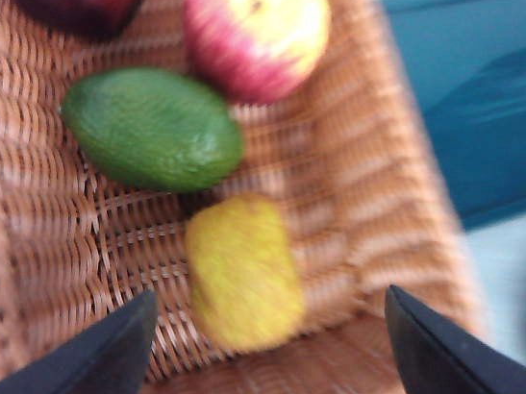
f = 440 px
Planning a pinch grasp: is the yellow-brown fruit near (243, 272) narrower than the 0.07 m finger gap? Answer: Yes
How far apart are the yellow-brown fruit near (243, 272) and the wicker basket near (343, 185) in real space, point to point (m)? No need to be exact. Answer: Straight line: 0.08 m.
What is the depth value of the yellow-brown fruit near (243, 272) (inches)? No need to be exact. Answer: About 7 in.
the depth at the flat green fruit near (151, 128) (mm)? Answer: Around 190 mm.
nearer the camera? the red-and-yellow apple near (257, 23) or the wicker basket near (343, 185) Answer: Looks like the red-and-yellow apple.
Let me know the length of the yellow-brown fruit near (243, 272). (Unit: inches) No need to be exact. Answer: That's around 3 in.
